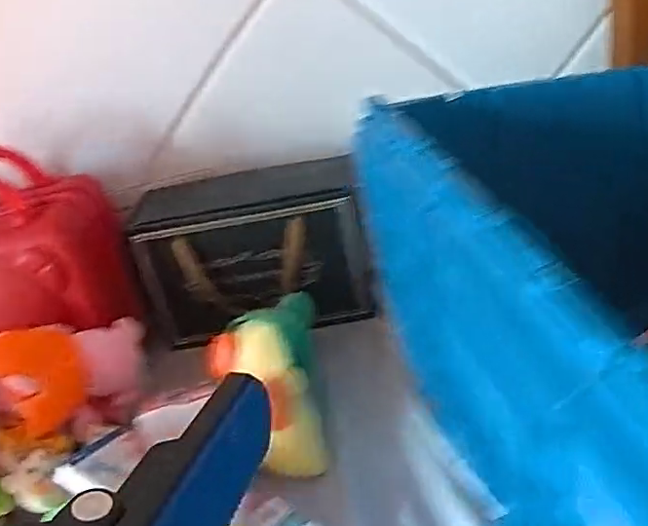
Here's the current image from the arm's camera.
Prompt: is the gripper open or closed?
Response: can't tell for sure, since only one finger of it is in view.

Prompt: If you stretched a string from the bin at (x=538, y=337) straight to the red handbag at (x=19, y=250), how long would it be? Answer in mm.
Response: 578

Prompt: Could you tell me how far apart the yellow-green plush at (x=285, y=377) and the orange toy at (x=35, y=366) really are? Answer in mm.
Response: 242

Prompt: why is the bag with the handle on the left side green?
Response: it isn't green, the bag on the left is red.

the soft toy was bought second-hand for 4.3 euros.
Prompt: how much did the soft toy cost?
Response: it cost 4.3 euros.

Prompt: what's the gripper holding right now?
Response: nothing that can be seen

